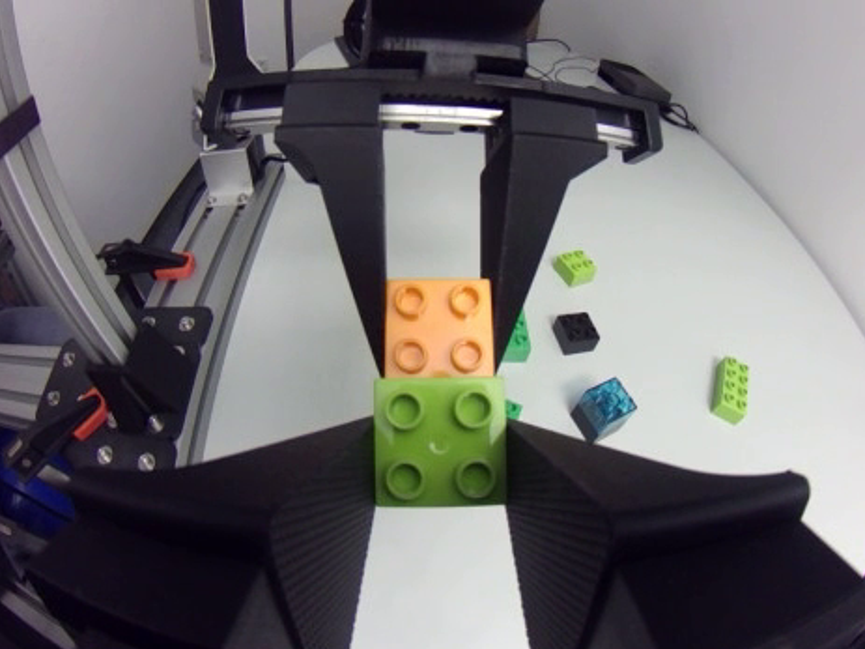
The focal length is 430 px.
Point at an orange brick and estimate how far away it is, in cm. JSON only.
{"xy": [441, 328], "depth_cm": 12.1}
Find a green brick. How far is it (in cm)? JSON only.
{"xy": [443, 440], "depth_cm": 9.4}
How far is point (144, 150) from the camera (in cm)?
132.1
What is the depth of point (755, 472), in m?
0.29
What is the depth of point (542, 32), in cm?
183.1
